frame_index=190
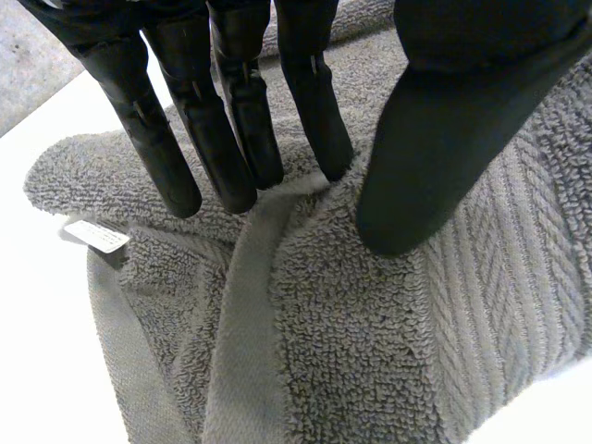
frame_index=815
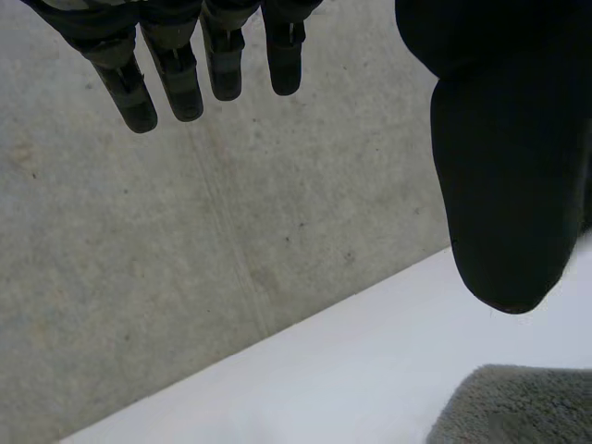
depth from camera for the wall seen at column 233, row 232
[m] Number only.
0.64

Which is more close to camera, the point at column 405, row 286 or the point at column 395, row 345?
point at column 395, row 345

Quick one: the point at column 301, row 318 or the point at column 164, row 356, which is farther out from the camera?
point at column 301, row 318

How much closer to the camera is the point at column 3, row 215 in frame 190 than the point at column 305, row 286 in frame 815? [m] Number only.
0.33

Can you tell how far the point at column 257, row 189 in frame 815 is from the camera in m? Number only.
0.66

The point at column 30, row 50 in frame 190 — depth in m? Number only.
0.57

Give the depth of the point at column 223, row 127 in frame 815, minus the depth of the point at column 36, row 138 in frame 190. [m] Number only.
0.15

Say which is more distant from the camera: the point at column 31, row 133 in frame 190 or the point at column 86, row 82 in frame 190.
point at column 86, row 82 in frame 190

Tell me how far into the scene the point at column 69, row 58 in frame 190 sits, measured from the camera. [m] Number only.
0.62

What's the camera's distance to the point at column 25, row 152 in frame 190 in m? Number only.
0.46

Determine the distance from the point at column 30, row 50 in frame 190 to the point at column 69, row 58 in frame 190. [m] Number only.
0.06

